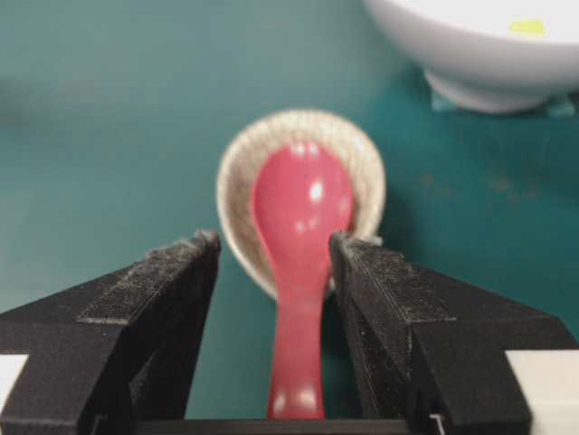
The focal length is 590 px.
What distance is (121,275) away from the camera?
0.113 metres

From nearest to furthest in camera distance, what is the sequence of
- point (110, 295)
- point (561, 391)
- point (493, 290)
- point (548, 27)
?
1. point (561, 391)
2. point (110, 295)
3. point (493, 290)
4. point (548, 27)

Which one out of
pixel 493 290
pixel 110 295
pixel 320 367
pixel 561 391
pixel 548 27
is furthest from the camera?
pixel 548 27

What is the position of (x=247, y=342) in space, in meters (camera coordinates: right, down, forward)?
(-0.014, 0.041, 0.210)

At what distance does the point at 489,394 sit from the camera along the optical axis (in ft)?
0.253

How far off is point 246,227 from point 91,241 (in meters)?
0.066

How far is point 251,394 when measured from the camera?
19.7 cm

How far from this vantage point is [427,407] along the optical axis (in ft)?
0.265

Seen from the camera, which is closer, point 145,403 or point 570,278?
point 145,403

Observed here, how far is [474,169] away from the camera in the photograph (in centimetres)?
26.2

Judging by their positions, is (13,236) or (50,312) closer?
(50,312)

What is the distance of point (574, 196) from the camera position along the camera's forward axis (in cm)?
25.1

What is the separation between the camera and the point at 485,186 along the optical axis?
0.255 m

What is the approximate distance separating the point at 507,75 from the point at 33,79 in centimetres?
23.2

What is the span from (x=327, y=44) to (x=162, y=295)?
0.249m

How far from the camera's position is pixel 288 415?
15.6 cm

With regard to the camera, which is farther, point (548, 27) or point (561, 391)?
point (548, 27)

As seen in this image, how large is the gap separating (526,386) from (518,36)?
0.164 metres

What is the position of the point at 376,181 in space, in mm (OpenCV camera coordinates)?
(34, -17, 222)

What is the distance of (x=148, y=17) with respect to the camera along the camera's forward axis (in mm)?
342

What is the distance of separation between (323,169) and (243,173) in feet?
0.104

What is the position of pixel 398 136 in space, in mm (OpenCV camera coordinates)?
(53, -42, 276)

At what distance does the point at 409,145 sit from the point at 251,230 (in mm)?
93
